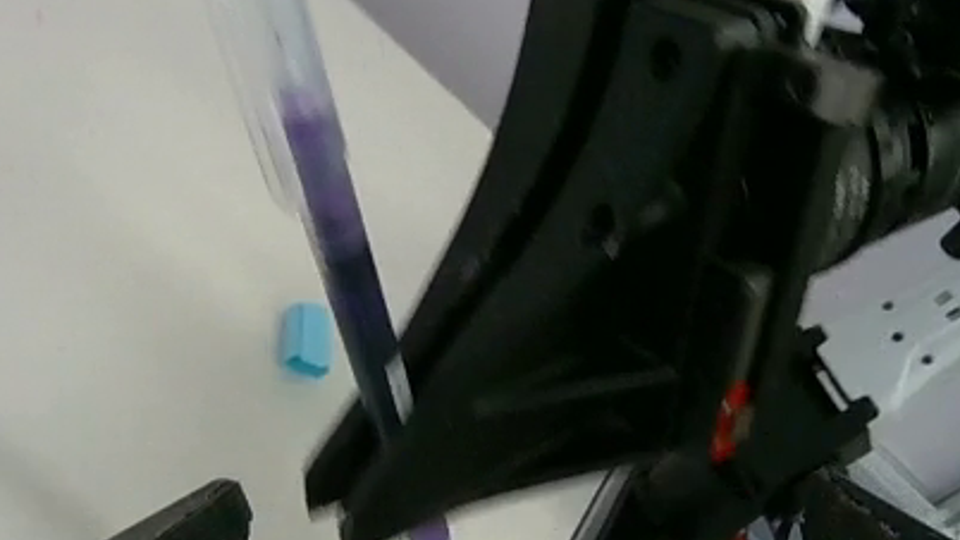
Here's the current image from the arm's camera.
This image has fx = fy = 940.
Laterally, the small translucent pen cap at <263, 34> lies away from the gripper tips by 3.7 centimeters to the left.
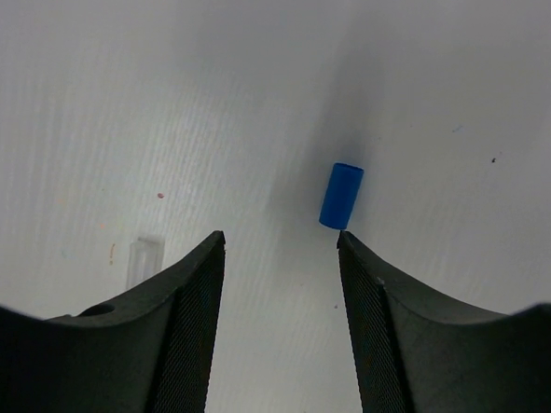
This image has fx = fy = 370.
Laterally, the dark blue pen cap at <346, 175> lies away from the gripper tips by 3.2 centimeters to the right.
